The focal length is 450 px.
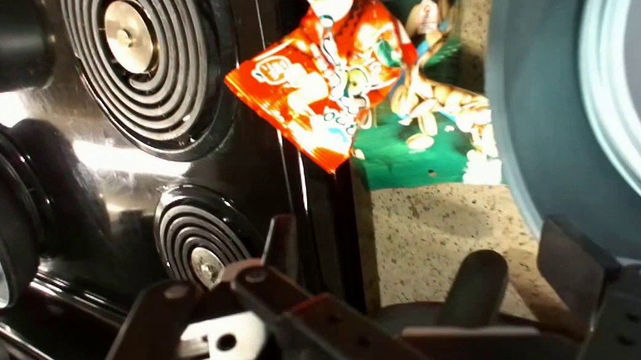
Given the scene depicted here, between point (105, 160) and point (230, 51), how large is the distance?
26.1 cm

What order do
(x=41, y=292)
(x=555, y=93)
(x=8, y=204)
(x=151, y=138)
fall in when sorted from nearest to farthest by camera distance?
(x=555, y=93), (x=151, y=138), (x=8, y=204), (x=41, y=292)

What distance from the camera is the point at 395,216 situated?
0.391 meters

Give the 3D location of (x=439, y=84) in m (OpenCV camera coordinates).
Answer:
(0.075, -0.060, 0.282)

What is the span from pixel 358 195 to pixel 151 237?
268mm

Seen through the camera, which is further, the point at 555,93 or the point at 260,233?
the point at 260,233

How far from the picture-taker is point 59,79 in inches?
20.14

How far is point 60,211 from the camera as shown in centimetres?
65.1

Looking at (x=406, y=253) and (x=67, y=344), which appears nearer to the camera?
(x=406, y=253)

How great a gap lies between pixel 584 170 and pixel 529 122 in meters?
0.046

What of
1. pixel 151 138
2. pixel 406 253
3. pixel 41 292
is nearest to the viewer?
pixel 406 253

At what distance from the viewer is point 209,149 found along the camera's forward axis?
16.04 inches

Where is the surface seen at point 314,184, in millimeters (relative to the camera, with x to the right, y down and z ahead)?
(-5, 4, 369)

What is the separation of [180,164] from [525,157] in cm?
33.3

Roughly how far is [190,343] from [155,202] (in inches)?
16.86

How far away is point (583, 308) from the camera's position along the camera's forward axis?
12.9 cm

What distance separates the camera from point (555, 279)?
14.6 cm

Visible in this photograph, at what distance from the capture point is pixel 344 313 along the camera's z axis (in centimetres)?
9.2

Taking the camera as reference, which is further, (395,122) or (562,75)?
(395,122)

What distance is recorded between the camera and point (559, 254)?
143 mm

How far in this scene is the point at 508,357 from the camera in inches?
3.42

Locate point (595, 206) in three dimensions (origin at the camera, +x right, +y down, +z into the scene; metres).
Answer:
(0.139, 0.014, 0.223)

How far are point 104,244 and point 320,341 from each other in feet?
1.979
